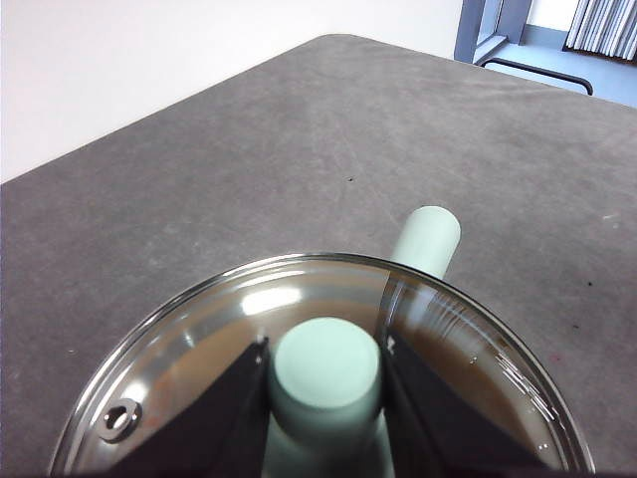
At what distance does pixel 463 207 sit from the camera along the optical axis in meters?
0.447

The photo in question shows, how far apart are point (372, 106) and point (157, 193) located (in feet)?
1.000

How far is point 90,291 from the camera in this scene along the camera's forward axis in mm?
368

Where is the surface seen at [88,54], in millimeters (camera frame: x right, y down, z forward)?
(-258, -201, 493)

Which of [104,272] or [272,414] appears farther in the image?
[104,272]

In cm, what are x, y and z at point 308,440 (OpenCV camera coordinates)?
(-0.4, 4.4, 10.0)

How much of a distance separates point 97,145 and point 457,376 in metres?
0.511

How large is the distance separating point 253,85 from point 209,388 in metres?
0.619

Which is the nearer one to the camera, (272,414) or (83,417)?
(272,414)

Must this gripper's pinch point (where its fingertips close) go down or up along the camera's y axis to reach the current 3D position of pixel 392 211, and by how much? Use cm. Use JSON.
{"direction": "up", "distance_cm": 5.7}

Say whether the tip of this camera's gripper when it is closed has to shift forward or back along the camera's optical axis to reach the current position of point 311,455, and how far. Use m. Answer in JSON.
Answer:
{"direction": "back", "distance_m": 0.020}

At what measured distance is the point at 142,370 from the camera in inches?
6.03

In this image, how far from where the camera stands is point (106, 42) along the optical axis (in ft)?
1.653

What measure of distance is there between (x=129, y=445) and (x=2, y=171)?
0.454 meters

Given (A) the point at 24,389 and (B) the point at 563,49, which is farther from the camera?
(B) the point at 563,49

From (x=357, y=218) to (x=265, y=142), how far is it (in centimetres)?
17.3

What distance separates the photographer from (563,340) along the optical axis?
33.4cm

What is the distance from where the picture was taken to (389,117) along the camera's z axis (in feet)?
1.913

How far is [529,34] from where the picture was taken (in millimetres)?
2901

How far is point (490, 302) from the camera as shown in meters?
0.359

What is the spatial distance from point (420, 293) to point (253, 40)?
609mm

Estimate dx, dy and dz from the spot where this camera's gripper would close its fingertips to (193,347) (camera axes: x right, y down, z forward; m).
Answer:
(-0.048, 0.009, 0.038)

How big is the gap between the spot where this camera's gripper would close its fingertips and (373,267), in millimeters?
63

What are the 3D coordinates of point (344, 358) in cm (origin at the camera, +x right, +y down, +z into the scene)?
(0.4, 2.7, 10.3)

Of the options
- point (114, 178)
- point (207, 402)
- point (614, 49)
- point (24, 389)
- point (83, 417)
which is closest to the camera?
point (207, 402)

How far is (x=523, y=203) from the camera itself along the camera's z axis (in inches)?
17.76

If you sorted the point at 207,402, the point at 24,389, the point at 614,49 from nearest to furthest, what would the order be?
the point at 207,402
the point at 24,389
the point at 614,49
